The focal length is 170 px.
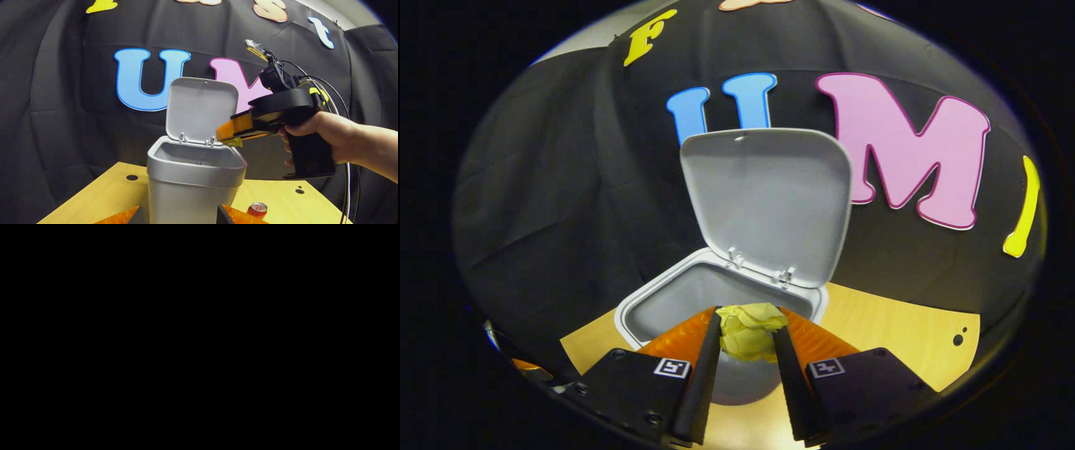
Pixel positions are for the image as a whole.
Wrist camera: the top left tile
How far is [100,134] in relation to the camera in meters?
0.725

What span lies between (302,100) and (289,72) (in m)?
0.653

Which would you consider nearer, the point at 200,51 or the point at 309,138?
the point at 309,138

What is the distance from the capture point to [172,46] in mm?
661

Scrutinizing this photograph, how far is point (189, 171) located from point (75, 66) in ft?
2.579

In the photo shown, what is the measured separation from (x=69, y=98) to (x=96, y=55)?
28.3cm

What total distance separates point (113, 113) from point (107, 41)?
407 mm

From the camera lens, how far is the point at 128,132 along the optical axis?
2.383 feet

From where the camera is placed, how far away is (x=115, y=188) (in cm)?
52.7

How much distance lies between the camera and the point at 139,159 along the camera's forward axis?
0.764 m

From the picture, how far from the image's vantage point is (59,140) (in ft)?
2.044

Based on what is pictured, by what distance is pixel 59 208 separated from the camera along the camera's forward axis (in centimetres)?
30.0

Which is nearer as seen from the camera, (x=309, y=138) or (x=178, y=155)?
(x=309, y=138)

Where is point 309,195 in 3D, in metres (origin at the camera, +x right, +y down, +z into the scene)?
(0.606, 0.456, 0.605)

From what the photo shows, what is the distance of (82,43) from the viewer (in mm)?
609

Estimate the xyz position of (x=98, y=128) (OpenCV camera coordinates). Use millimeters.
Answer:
(-509, 81, 716)

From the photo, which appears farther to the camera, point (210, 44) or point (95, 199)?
point (210, 44)

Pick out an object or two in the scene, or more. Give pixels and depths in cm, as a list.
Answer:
- red pop can (256, 210): 37.7 cm
- grey desktop bin (190, 187): 28.1 cm
